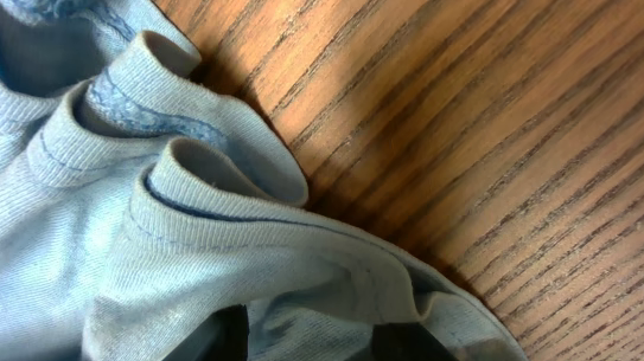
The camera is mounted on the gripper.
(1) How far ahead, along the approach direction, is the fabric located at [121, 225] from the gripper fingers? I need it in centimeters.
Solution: 0.7 centimeters
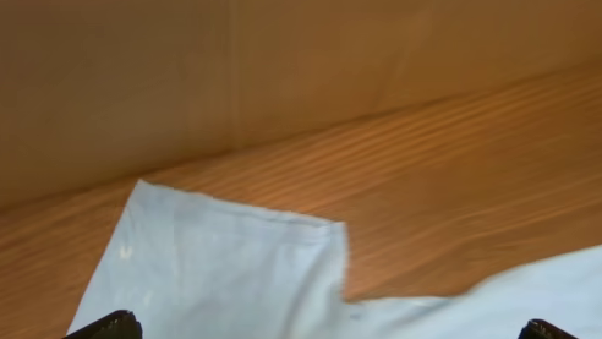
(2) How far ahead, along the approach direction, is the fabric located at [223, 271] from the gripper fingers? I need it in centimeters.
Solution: 19.1 centimeters
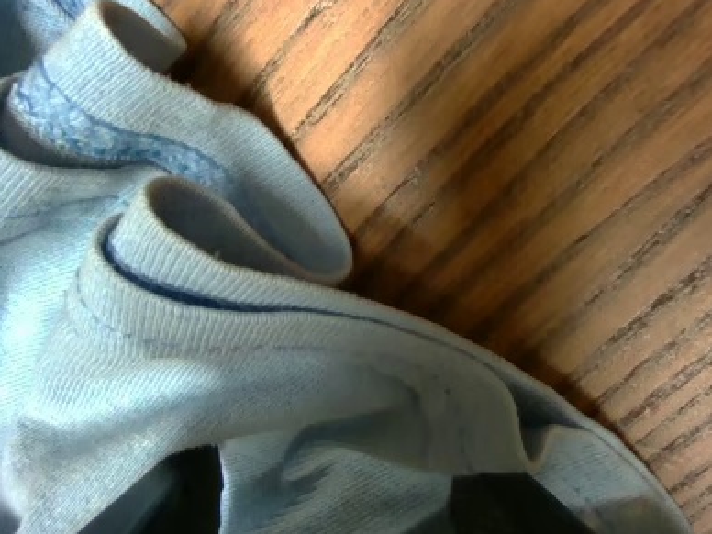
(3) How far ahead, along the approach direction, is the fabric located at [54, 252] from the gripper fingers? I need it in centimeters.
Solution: 1.0 centimeters
